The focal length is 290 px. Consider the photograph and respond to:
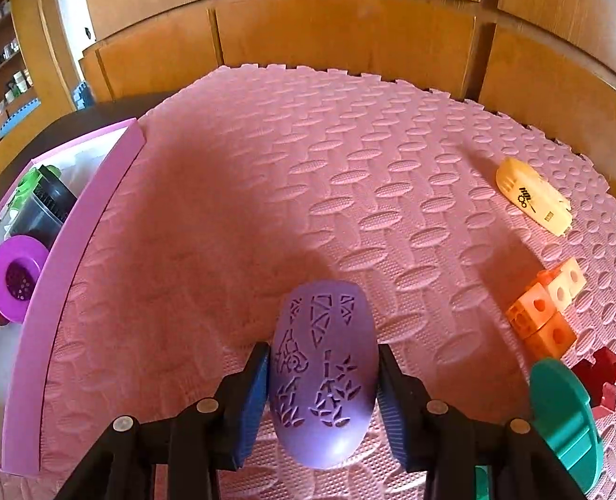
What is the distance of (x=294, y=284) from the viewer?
0.482 ft

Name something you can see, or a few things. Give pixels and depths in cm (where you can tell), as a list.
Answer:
- pink foam mat (281, 172): 20.1 cm
- purple oval shell (323, 375): 9.1 cm
- magenta strainer (17, 278)

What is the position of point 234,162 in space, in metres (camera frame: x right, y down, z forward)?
(-0.056, -0.067, 0.211)

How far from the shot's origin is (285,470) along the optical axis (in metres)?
0.093

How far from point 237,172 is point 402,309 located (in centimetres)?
14.7

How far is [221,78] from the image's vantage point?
34.6 centimetres

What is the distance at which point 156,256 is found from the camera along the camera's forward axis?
0.161 m

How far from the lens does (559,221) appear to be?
5.83 inches

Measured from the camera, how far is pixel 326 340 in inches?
3.88

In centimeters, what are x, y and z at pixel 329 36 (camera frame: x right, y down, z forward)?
(2.4, -28.5, 31.0)

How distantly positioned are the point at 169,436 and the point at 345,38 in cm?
41.7

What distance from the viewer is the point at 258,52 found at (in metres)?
0.362

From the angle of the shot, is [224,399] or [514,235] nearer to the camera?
[224,399]

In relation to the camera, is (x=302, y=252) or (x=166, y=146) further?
(x=166, y=146)

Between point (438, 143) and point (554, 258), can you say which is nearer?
point (554, 258)

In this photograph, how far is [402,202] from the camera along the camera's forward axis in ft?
0.589

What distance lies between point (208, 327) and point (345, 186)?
122mm

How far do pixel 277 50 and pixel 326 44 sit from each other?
0.076 meters
